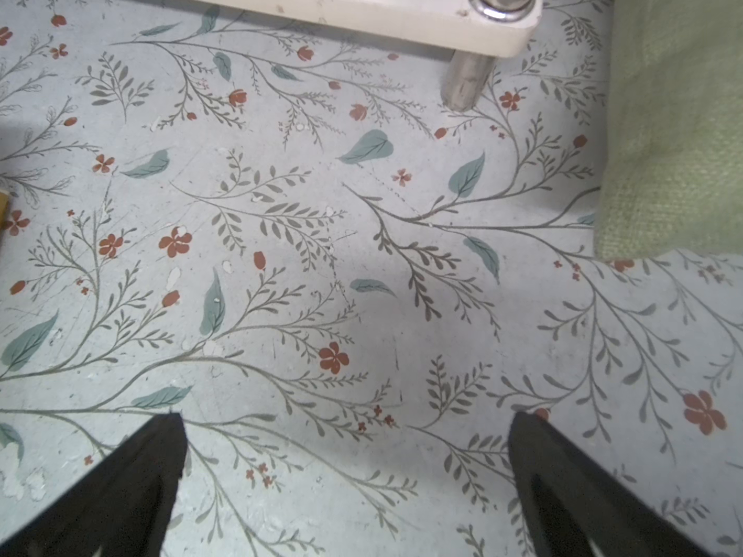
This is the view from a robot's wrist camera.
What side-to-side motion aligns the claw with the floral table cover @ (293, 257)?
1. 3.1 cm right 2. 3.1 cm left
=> 2
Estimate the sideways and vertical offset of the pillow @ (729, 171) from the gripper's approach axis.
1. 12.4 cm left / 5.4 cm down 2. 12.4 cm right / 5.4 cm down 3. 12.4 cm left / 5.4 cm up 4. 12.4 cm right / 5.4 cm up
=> 4
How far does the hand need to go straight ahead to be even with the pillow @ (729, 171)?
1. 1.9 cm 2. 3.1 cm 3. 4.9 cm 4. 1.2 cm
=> 3
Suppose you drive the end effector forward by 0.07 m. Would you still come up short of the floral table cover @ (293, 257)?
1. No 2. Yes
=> 2
